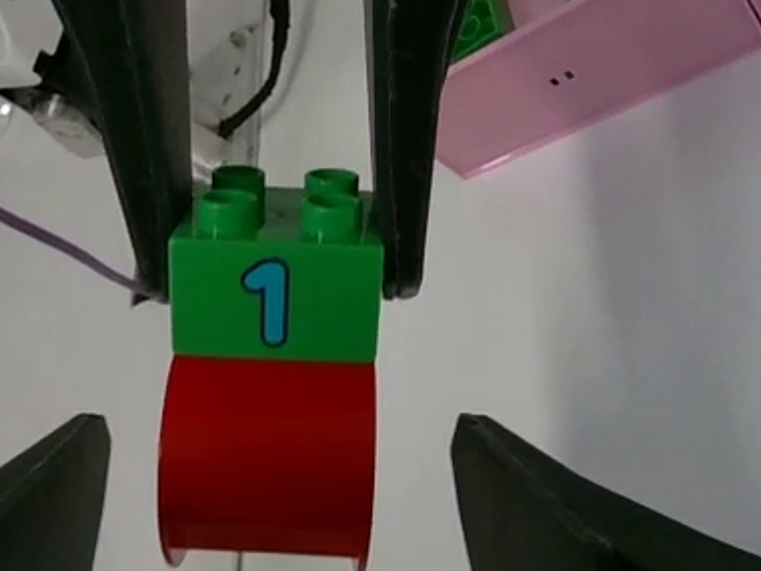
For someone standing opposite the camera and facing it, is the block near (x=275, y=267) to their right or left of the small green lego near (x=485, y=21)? right
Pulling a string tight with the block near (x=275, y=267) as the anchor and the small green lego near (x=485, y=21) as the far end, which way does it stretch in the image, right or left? right
